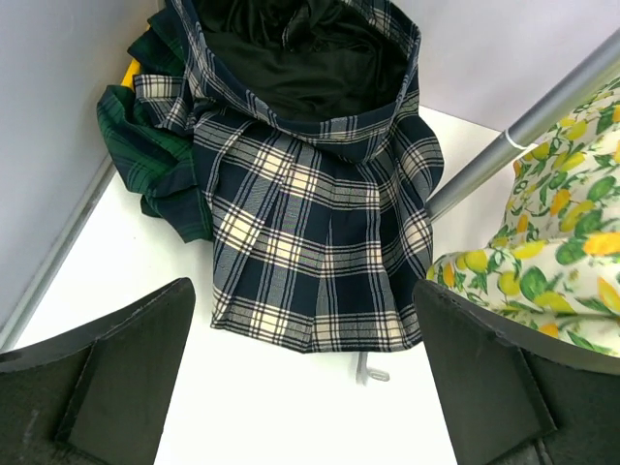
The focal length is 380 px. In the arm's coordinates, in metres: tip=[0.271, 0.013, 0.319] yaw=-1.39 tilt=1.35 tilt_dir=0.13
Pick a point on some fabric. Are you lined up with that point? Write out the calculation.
Fabric: at (567, 193)
Where the gripper would land if lowered straight down: (251, 378)
Gap right in the picture ≈ 0.245 m
Gap up in the picture ≈ 0.132 m
Picture right, in the arm's axes = (cos(yaw), sin(yaw)) = (cos(-1.39), sin(-1.39)) = (0.180, -0.984)
Picture up, in the arm's axes = (-sin(yaw), cos(yaw)) = (0.984, 0.180)
Move = gap right × picture right + gap up × picture up = 0.245 × (0.180, -0.984) + 0.132 × (0.984, 0.180) = (0.174, -0.217) m
Target = tip + move = (0.271, 0.013) + (0.174, -0.217) = (0.445, -0.204) m
Distance to move = √(0.174² + (-0.217)²) = 0.278 m
Lined up (within 0.02 m)? 0.278 ≥ 0.02, so no
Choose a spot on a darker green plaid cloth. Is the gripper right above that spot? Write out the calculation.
Darker green plaid cloth: at (151, 157)
Where the gripper would land if lowered straight down: (251, 378)
Gap right in the picture ≈ -0.137 m
Gap up in the picture ≈ 0.224 m
Picture right, in the arm's axes = (cos(yaw), sin(yaw)) = (cos(-1.39), sin(-1.39)) = (0.180, -0.984)
Picture up, in the arm's axes = (-sin(yaw), cos(yaw)) = (0.984, 0.180)
Move = gap right × picture right + gap up × picture up = -0.137 × (0.180, -0.984) + 0.224 × (0.984, 0.180) = (0.196, 0.175) m
Target = tip + move = (0.271, 0.013) + (0.196, 0.175) = (0.467, 0.188) m
Distance to move = √(0.196² + 0.175²) = 0.263 m
Lined up (within 0.02 m)? 0.263 ≥ 0.02, so no
